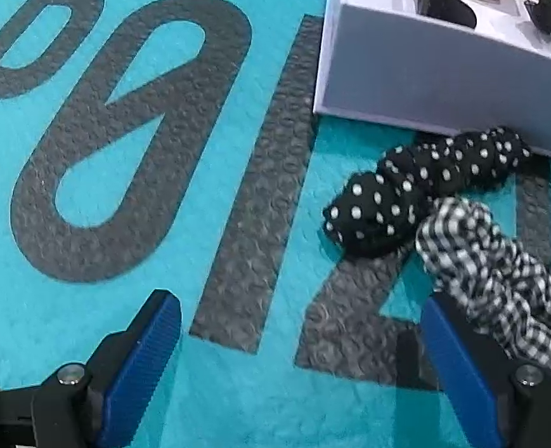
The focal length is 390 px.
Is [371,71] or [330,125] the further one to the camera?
[330,125]

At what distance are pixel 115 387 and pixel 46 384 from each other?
17mm

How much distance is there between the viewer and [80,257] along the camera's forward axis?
14.2 cm

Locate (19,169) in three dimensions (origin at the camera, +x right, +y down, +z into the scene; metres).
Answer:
(-0.121, -0.023, 0.155)

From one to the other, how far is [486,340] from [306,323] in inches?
2.57

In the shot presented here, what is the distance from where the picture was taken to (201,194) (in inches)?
6.06

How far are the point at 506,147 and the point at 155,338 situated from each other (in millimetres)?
146

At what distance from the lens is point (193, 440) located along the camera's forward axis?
11.8 centimetres

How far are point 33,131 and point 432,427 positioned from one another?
0.705ft

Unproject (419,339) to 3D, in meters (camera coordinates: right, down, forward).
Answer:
(0.052, 0.043, 0.133)

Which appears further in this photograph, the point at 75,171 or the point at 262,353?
the point at 75,171

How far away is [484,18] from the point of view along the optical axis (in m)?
0.198

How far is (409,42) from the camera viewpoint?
0.120 metres

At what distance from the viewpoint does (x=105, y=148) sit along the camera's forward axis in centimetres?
16.1

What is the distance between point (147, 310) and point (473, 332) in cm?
8.9

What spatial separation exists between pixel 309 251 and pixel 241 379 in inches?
2.10

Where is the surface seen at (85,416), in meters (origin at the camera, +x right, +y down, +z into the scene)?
(-0.040, 0.041, 0.069)

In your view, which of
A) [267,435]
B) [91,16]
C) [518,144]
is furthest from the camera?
[91,16]

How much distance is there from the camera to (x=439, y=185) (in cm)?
13.5

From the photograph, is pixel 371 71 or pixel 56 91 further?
pixel 56 91

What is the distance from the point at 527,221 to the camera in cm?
15.3

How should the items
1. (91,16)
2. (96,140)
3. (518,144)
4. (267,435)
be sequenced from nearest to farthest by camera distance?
1. (267,435)
2. (518,144)
3. (96,140)
4. (91,16)

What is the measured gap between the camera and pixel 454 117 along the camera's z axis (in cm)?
15.0
